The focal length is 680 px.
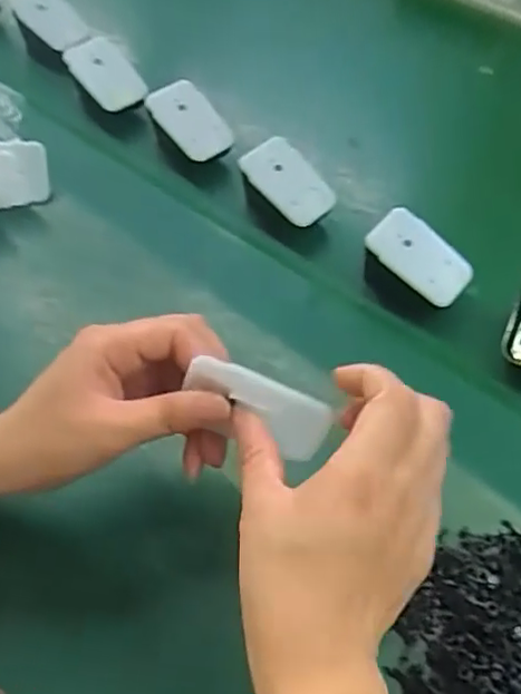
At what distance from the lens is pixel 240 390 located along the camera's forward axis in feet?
0.998

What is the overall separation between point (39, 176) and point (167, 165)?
3.80 inches

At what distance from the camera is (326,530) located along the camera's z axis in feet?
0.826

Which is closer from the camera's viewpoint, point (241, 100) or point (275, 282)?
point (275, 282)

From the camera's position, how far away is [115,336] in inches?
11.95

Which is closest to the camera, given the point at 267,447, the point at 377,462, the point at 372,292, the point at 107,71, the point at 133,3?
the point at 377,462

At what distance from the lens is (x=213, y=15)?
3.000 feet

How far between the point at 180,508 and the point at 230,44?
77.4 cm

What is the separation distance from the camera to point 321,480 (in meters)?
0.262

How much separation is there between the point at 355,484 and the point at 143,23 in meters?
0.973

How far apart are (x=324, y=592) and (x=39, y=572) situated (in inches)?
6.96

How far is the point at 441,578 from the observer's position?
1.132 feet

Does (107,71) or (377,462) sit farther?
(107,71)

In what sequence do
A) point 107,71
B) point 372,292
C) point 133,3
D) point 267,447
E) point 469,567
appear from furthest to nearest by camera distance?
point 133,3
point 107,71
point 372,292
point 469,567
point 267,447

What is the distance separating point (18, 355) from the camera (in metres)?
0.445

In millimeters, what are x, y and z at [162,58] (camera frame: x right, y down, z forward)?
(-155, -456, 1078)

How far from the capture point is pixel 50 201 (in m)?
0.484

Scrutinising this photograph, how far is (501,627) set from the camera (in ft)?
1.077

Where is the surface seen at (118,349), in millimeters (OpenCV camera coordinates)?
(-63, 1, 302)

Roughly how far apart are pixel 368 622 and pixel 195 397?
0.388ft

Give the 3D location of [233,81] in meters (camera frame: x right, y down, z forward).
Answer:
(-0.041, -0.408, 1.048)

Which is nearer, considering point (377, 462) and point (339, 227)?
point (377, 462)

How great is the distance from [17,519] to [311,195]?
0.282 m
